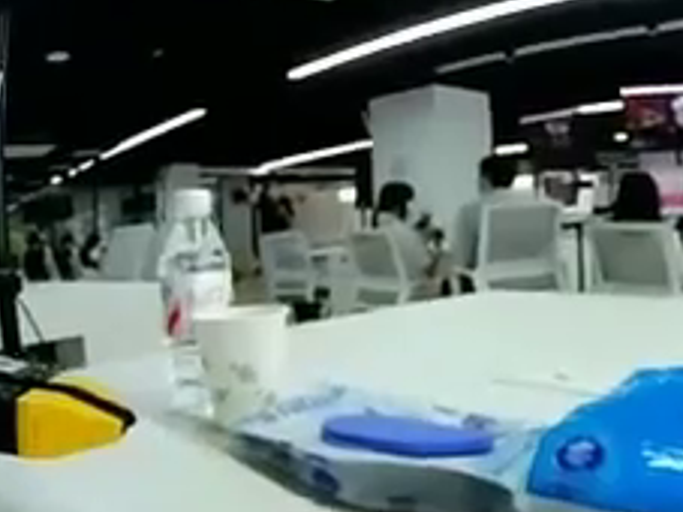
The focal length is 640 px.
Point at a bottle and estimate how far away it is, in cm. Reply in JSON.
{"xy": [194, 266], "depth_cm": 47.7}
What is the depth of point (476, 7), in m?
4.171
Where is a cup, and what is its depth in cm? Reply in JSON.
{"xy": [242, 341], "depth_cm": 44.8}
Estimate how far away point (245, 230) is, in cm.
512.7
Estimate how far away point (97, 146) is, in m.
4.764
